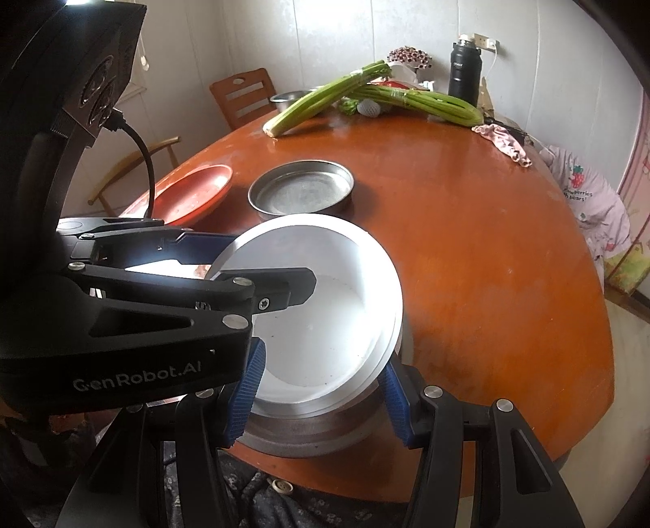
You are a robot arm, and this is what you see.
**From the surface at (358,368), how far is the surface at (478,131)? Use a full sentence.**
The direct distance between the surface at (358,368) and the surface at (478,131) works out to 0.67 meters.

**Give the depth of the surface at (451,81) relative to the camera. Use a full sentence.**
In this image, the depth of the surface at (451,81) is roughly 0.51 meters.

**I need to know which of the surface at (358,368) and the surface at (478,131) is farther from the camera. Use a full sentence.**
Of the surface at (358,368) and the surface at (478,131), the more remote from the camera is the surface at (478,131).

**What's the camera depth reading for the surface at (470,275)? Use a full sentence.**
In camera coordinates, the surface at (470,275) has a depth of 0.23 meters.

